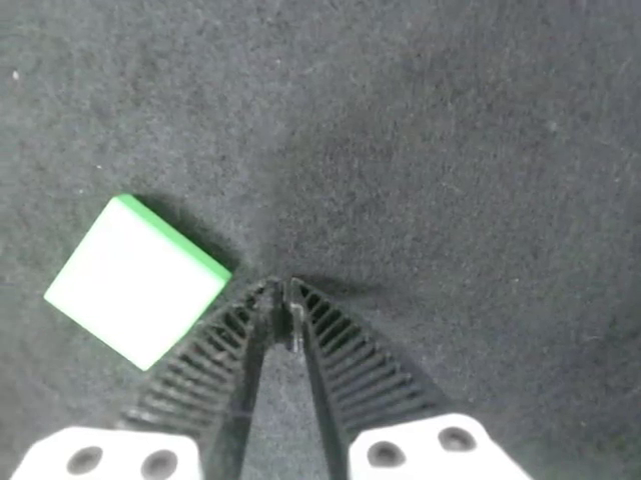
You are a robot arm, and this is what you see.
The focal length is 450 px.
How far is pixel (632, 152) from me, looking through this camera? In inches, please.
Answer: 4.4 in
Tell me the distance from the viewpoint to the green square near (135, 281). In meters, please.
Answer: 0.117 m
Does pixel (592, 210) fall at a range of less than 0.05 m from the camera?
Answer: no
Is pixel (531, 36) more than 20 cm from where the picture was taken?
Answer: no
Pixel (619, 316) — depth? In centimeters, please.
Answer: 12.0 cm
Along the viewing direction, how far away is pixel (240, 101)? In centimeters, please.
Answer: 11.5 cm
